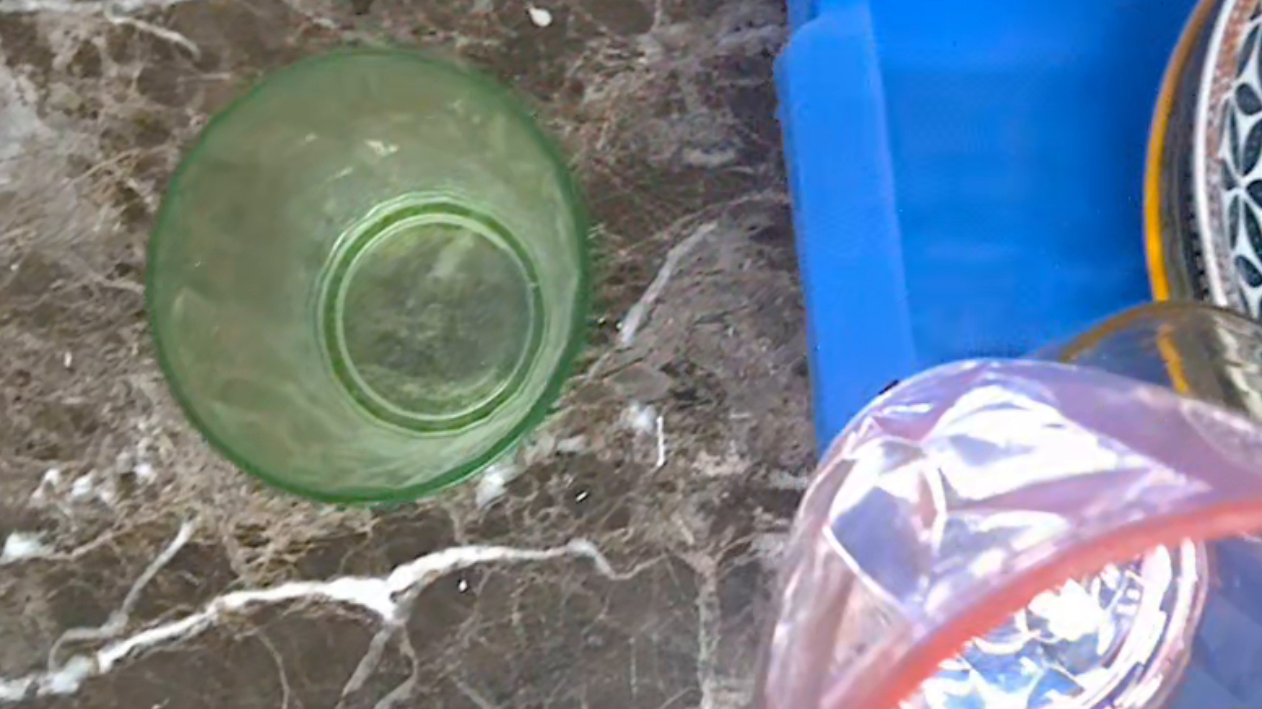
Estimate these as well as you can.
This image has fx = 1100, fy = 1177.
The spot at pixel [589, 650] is 0.0 centimeters above the countertop.
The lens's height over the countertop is 30.8 centimeters.
